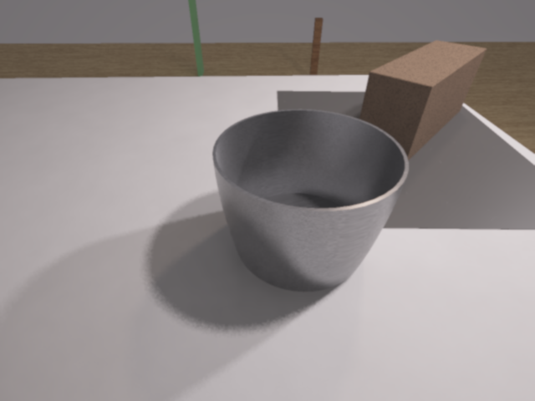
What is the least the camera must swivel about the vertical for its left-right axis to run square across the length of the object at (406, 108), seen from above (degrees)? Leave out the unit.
42
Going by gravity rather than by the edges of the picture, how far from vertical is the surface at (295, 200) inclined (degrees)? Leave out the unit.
90
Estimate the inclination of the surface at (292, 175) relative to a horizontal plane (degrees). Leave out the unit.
81
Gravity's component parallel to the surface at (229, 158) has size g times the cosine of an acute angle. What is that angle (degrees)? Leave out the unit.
4
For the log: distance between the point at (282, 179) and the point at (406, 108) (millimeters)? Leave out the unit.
198
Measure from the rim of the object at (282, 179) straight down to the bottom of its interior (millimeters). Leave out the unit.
101
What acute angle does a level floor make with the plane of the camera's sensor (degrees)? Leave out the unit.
50
